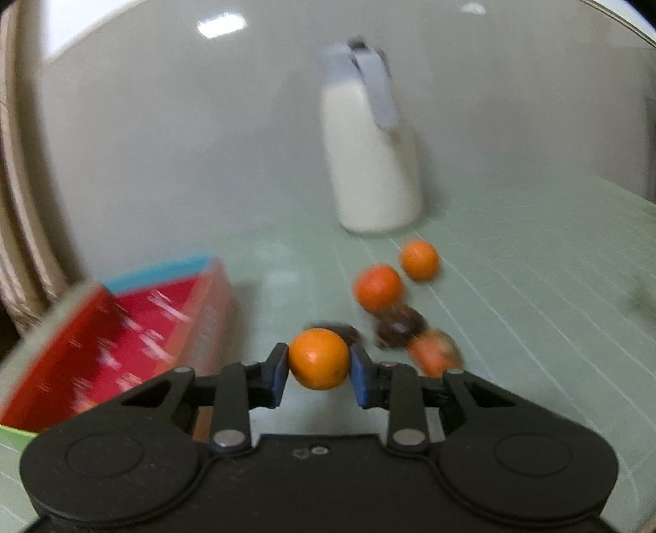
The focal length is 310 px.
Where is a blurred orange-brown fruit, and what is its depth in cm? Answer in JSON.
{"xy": [435, 351], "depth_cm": 16.2}
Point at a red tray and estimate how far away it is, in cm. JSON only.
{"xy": [135, 340], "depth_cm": 27.6}
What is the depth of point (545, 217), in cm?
35.0
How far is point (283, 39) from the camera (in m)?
0.401
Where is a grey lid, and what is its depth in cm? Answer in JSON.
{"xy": [338, 65], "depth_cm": 31.6}
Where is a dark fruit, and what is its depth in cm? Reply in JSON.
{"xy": [400, 326], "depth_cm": 20.1}
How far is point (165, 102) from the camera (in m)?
0.431
